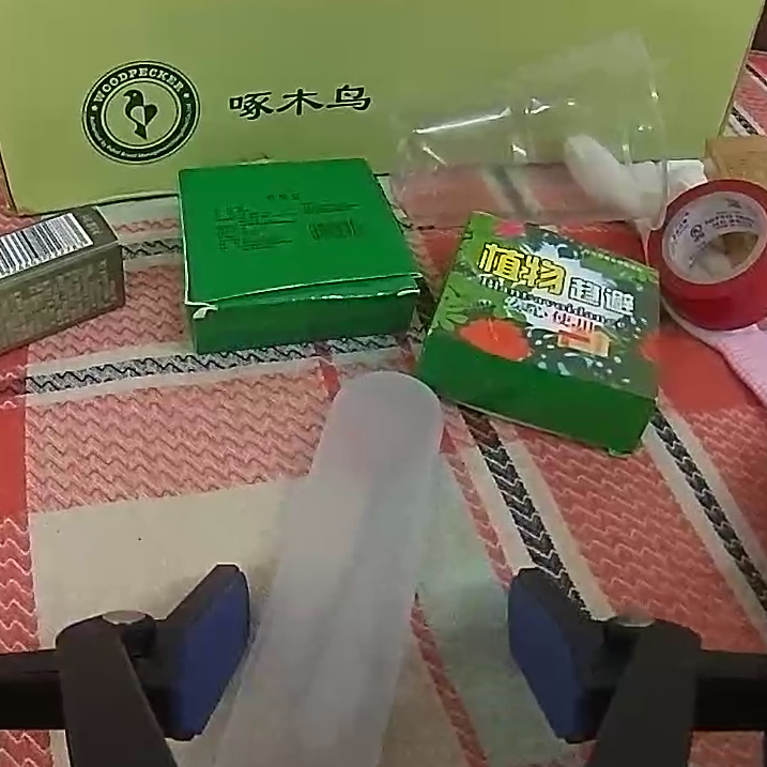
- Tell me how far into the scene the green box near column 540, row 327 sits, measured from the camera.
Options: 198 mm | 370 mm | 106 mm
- 198 mm
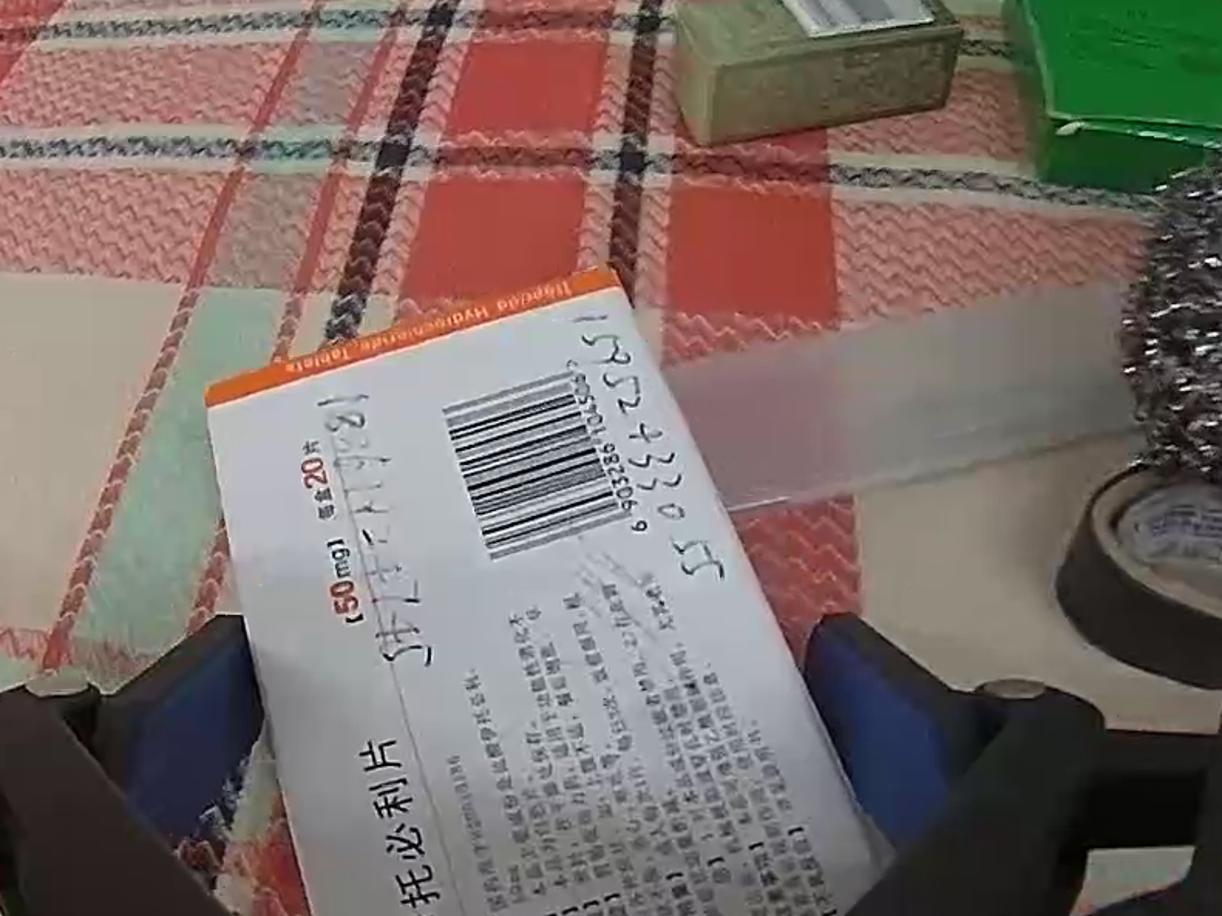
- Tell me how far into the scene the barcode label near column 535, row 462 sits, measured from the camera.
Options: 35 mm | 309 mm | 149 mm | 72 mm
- 149 mm
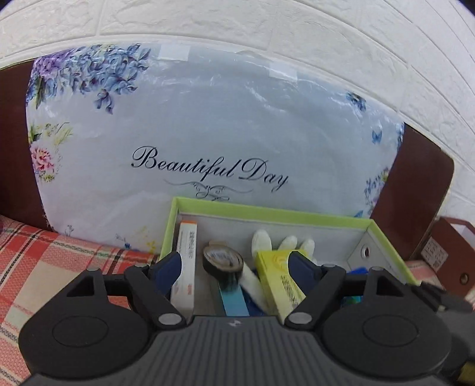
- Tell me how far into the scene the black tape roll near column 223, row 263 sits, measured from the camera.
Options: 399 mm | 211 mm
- 211 mm
